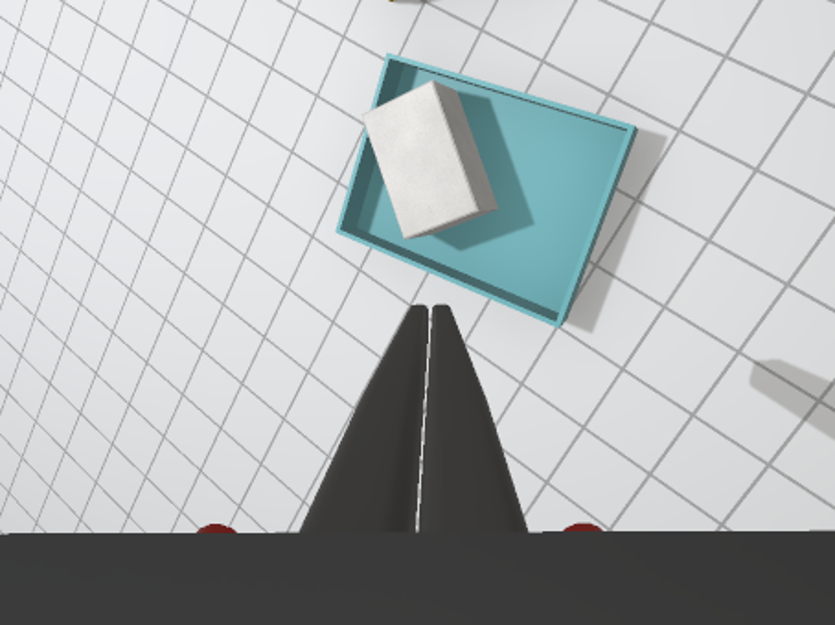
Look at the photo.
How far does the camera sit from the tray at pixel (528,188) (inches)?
Approx. 10.7 inches.
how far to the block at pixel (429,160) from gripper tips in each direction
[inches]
Left by 0.1 inches, then up by 1.0 inches, then forward by 4.4 inches.
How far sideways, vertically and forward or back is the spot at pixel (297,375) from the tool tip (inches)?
Left by 3.1 inches, then down by 4.0 inches, then forward by 6.1 inches.
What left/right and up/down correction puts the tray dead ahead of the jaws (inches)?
Right by 1.6 inches, then up by 0.4 inches.
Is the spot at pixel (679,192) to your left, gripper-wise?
No.
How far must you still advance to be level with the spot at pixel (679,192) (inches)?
Approx. 4.1 inches.
